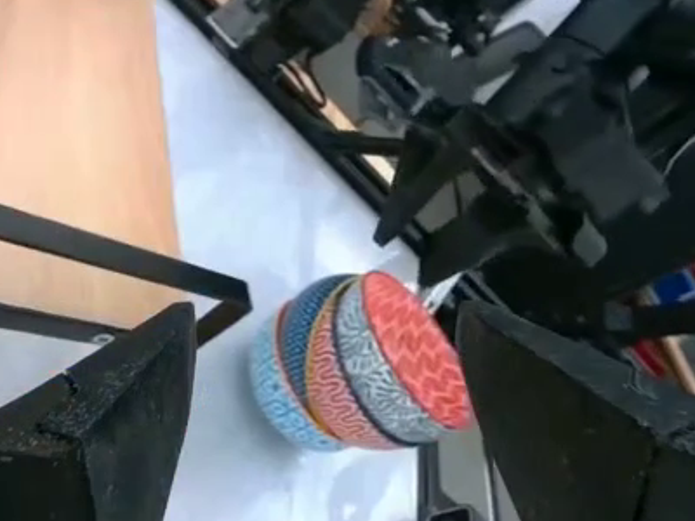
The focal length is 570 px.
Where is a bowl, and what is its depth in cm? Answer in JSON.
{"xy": [280, 405], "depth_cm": 39.6}
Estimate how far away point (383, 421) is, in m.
0.351
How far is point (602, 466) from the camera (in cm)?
6.6
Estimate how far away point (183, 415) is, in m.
0.094
